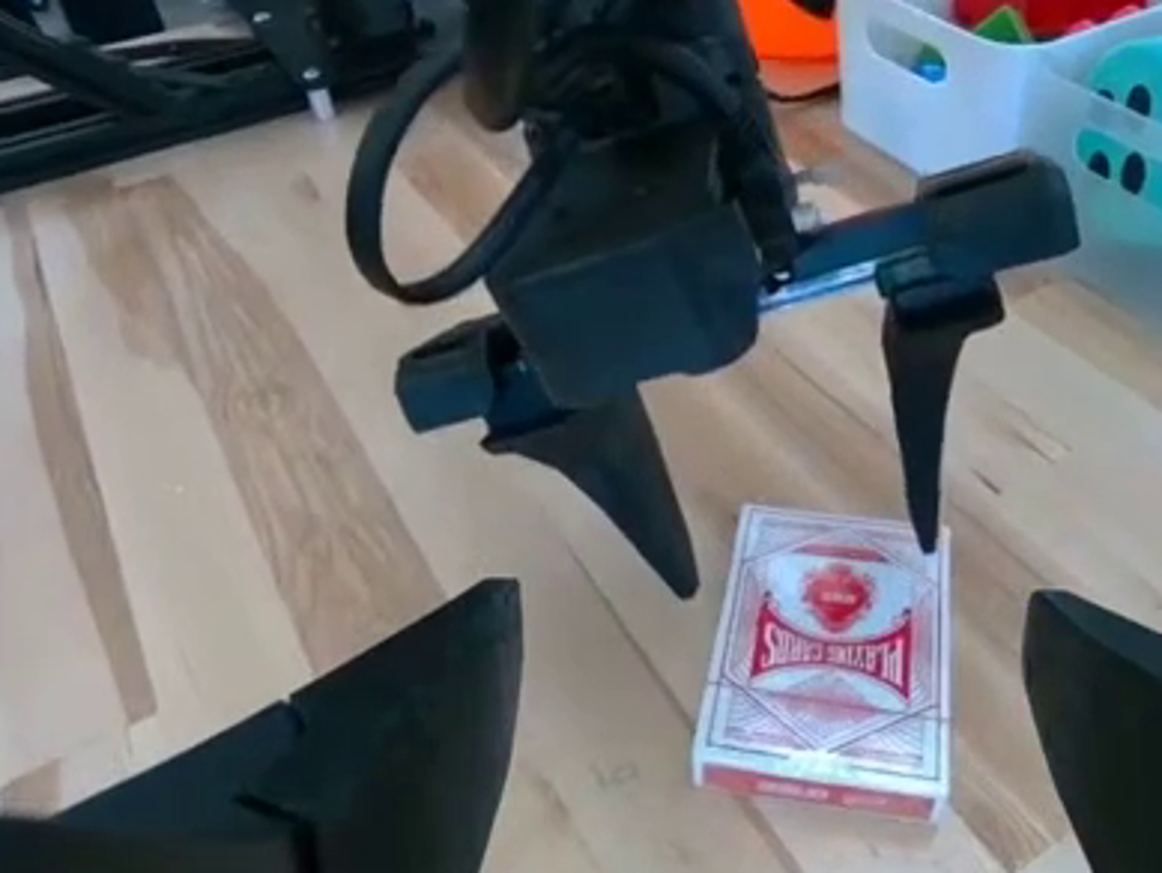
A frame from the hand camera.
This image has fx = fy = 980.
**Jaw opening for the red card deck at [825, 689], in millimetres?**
The red card deck at [825, 689]: about 66 millimetres.

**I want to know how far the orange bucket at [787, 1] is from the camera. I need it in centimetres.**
55.7 centimetres.

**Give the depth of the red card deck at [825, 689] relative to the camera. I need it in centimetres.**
The depth is 26.8 centimetres.

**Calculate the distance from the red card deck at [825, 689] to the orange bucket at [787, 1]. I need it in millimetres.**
It comes to 435 millimetres.

